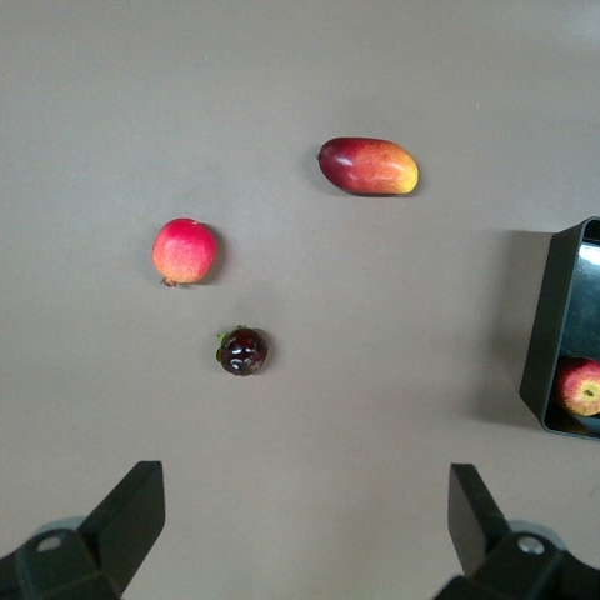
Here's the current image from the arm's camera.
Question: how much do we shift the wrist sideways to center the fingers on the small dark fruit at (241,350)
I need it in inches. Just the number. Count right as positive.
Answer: -4.2

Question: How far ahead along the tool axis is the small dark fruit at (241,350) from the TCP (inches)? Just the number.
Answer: 16.8

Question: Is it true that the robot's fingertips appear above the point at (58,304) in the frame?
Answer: no

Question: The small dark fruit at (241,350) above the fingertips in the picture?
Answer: yes

